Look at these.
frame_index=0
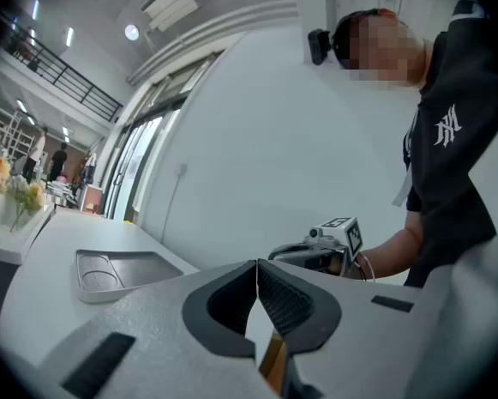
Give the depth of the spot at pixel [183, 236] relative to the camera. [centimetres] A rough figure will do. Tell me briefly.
About 75 cm from the camera.
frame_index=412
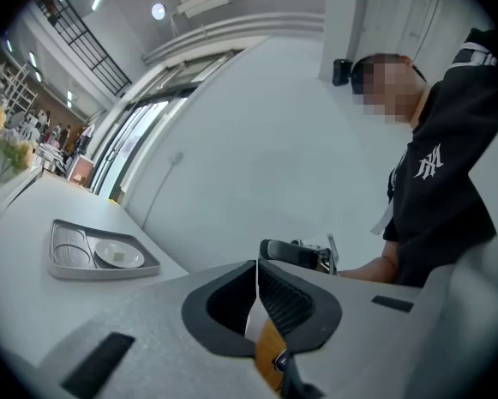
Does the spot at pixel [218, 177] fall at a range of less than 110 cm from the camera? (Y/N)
Y.
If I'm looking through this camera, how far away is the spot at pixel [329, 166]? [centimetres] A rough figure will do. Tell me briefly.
Around 62 cm.
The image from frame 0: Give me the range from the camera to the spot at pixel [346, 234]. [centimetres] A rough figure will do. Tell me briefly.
Around 19 cm.
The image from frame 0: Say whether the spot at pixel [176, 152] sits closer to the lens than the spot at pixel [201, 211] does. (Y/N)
N.
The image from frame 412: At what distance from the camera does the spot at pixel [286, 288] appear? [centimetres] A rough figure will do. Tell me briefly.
7 cm.
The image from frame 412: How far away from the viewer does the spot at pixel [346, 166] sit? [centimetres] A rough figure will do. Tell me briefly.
Roughly 60 cm from the viewpoint.
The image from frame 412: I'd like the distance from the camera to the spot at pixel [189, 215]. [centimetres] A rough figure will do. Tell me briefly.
Depth: 69 cm.
